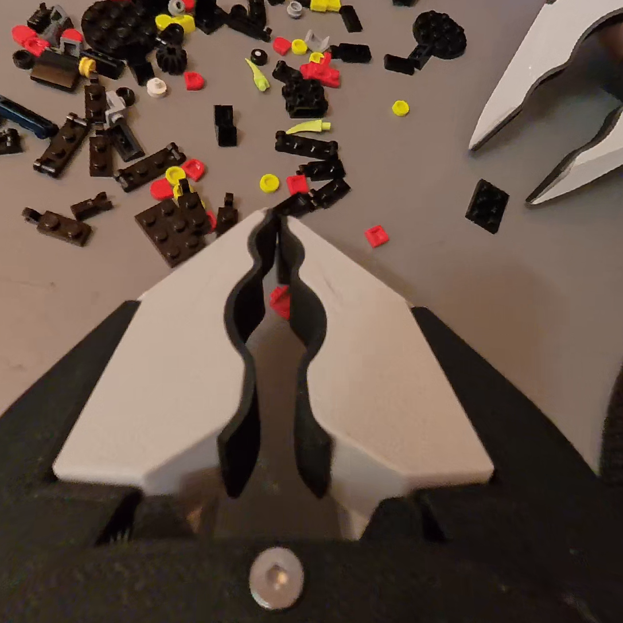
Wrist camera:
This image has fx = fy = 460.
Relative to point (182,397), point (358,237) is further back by 120 millimetres.
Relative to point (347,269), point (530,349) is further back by 100 millimetres.
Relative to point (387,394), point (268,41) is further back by 133 millimetres.
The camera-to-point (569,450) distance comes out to 73 millimetres.
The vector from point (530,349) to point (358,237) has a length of 88 millimetres.
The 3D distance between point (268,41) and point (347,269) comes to 164 millimetres.
